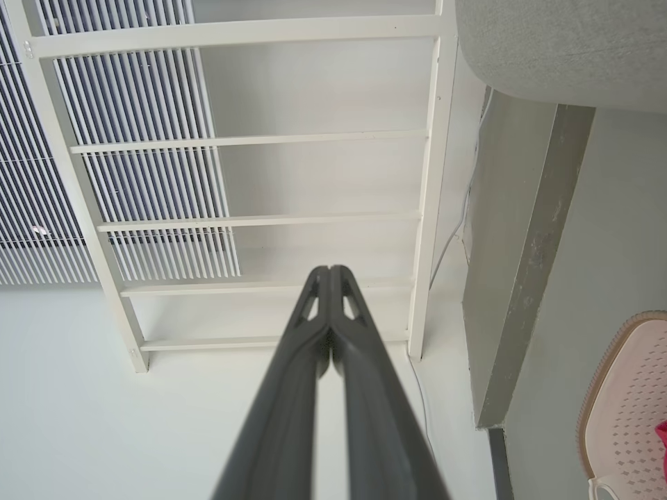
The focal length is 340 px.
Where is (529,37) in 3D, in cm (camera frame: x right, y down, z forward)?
(15.5, -16.8, 26.5)

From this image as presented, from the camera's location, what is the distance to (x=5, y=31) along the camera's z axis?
2.320 ft

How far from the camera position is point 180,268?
937mm

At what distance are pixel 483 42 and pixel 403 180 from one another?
2.345 ft

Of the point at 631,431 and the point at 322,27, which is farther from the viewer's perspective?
the point at 322,27

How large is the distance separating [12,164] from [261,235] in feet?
2.36

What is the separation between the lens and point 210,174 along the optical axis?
0.81 metres

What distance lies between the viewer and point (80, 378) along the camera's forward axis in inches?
39.48

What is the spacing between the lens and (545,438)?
79.5cm

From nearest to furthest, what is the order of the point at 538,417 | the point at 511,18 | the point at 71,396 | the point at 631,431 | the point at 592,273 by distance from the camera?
the point at 511,18
the point at 631,431
the point at 592,273
the point at 538,417
the point at 71,396

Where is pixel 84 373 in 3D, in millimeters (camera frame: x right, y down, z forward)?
(-766, 381, 1007)

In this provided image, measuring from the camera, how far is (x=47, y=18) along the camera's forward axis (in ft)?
2.13

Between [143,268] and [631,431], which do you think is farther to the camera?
[143,268]

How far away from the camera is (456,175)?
1.01 m

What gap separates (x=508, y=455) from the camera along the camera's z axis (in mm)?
967

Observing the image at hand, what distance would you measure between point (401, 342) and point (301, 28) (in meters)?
0.87

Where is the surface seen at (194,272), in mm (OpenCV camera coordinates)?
(-386, 63, 946)

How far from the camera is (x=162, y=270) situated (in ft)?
3.07

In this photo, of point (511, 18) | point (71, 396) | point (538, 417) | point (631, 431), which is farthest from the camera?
point (71, 396)

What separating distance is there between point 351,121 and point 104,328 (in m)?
1.00

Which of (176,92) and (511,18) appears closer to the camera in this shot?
(511,18)

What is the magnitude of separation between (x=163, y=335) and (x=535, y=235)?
104.1cm

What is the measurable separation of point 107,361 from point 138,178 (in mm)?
608
